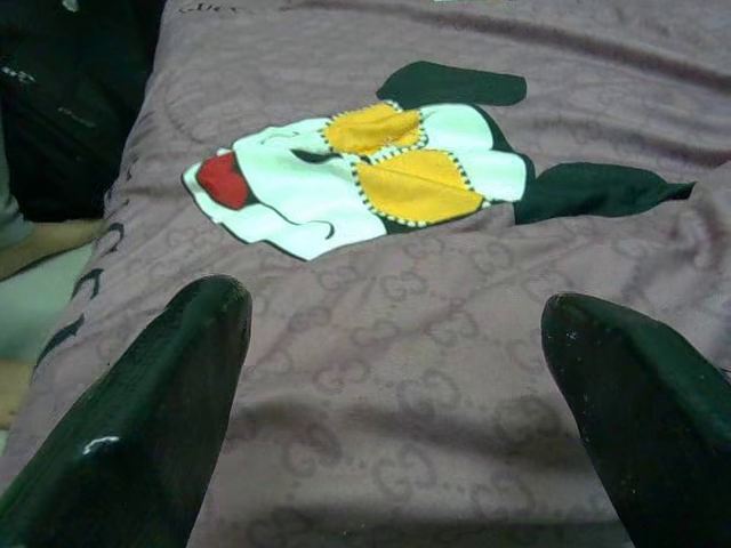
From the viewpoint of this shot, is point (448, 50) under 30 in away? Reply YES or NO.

YES

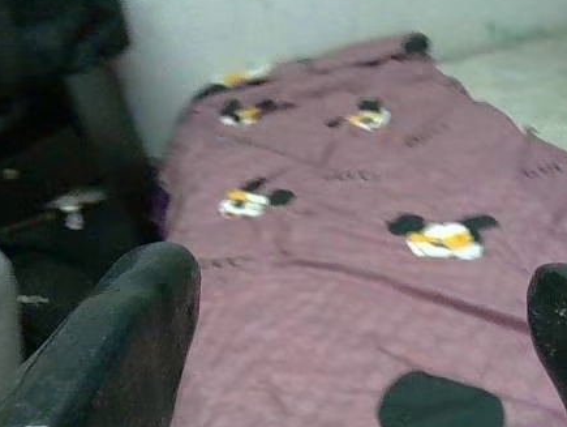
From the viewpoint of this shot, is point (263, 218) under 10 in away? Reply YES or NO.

NO

